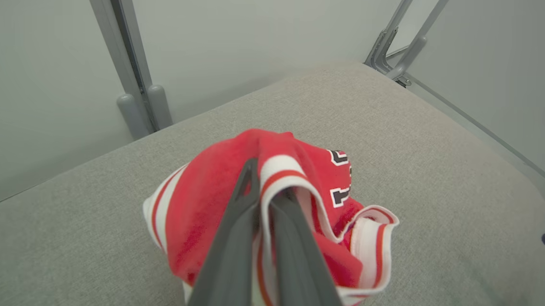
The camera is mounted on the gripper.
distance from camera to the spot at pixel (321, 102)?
16.5 inches
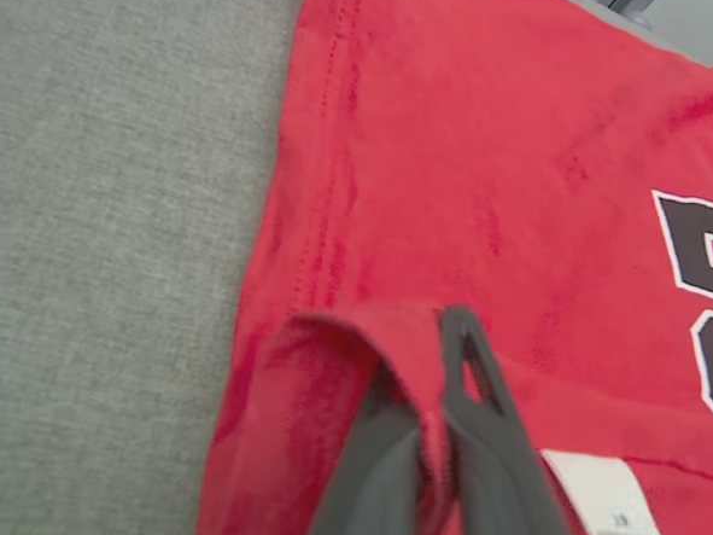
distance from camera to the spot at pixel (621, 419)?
5.8 inches
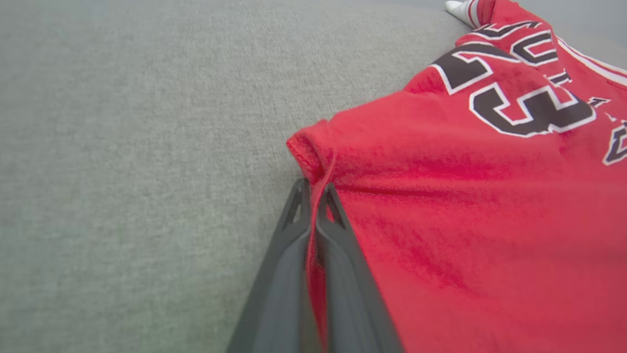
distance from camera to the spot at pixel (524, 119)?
6.3 inches
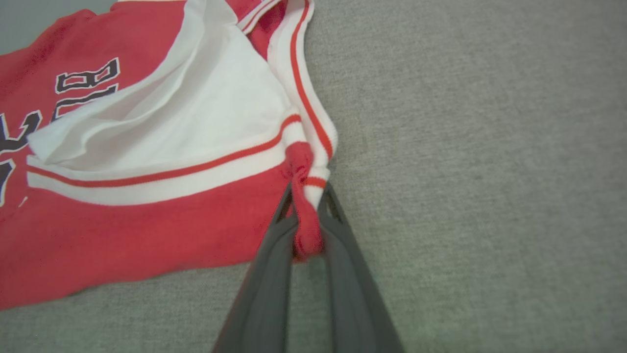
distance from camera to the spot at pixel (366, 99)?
4.9 inches
